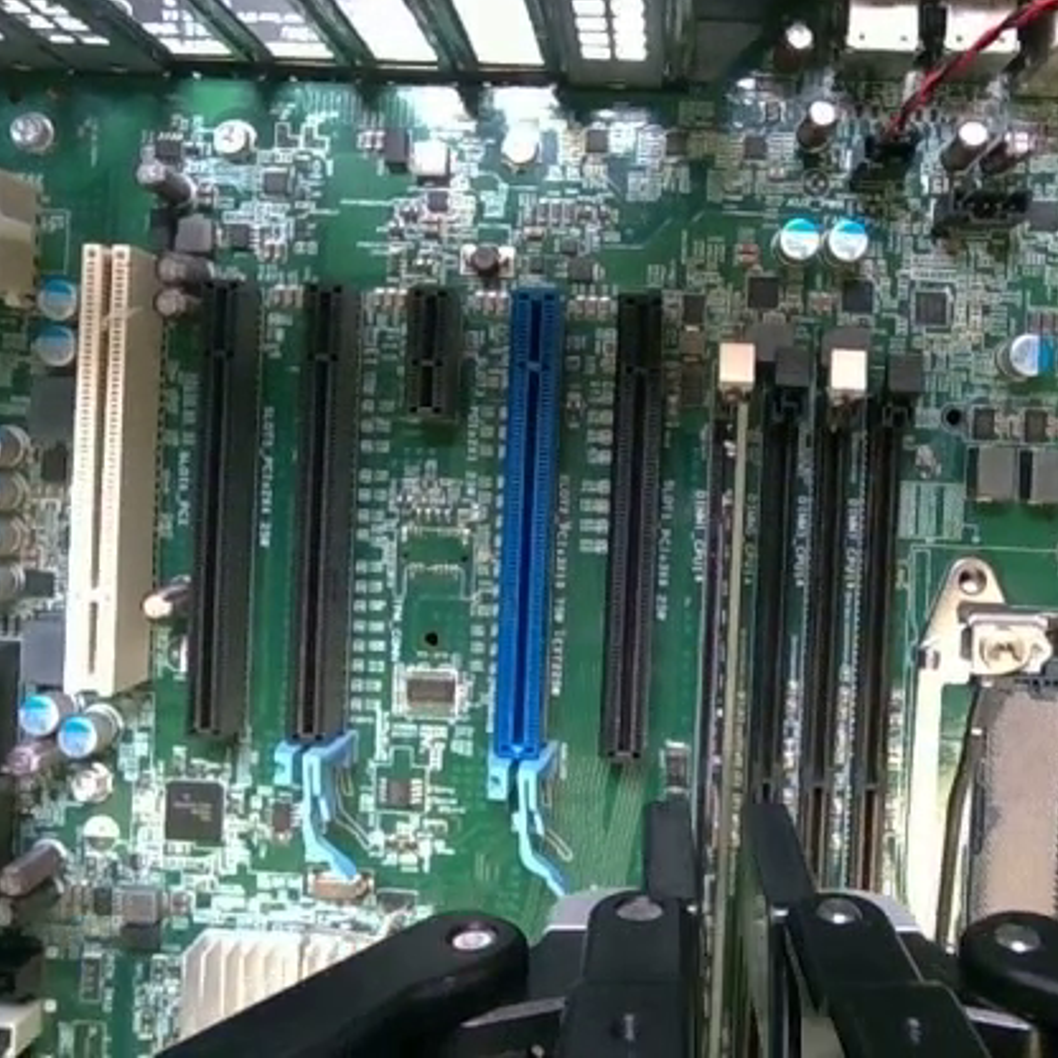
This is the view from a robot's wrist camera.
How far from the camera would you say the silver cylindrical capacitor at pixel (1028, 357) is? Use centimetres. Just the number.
19
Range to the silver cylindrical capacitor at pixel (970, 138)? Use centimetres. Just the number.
19
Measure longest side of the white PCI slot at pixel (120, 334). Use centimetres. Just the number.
8
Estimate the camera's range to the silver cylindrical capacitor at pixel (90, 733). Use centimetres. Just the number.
20
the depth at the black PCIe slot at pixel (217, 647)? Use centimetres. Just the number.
19
